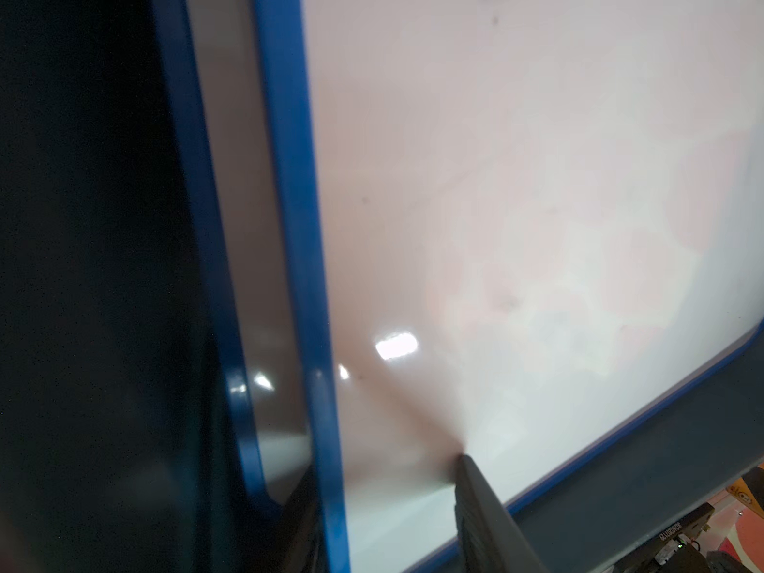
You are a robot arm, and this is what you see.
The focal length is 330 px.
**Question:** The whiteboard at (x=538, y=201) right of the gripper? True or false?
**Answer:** True

